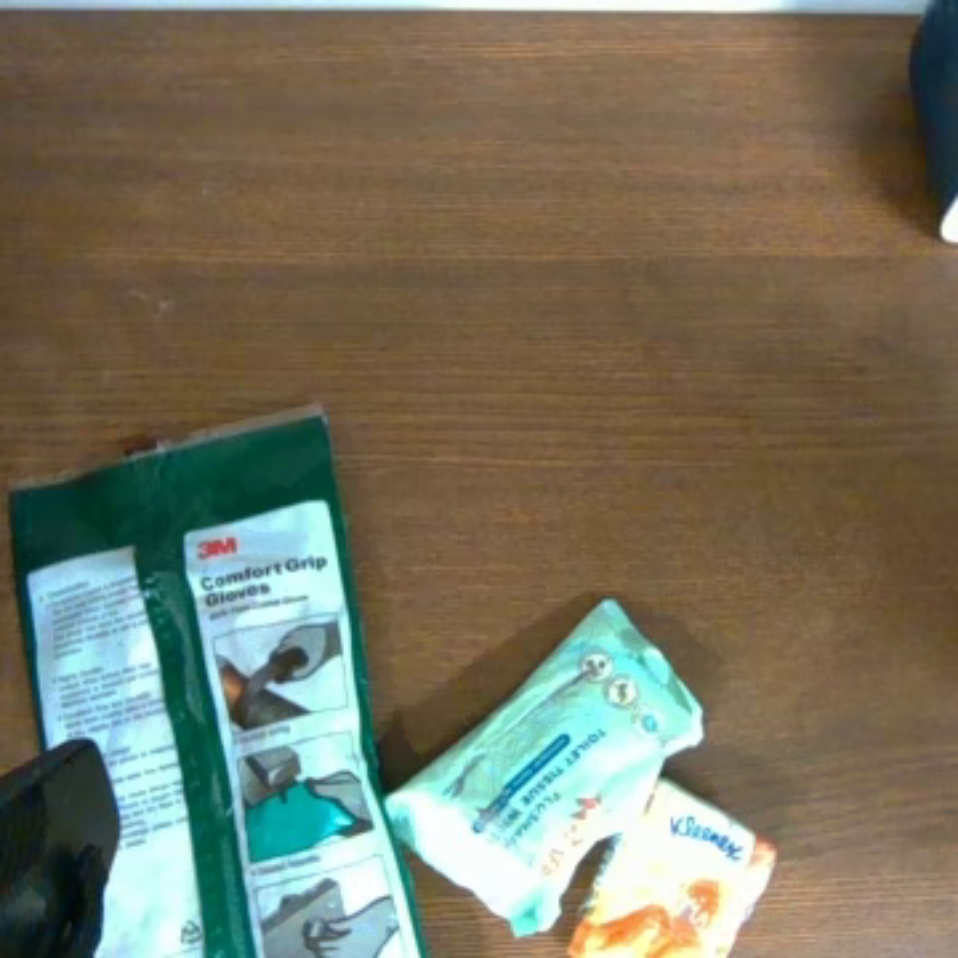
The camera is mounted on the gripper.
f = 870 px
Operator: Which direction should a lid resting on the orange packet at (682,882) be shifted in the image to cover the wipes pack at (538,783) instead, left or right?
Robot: left
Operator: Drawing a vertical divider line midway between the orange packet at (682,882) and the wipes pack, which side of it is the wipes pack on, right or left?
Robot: left
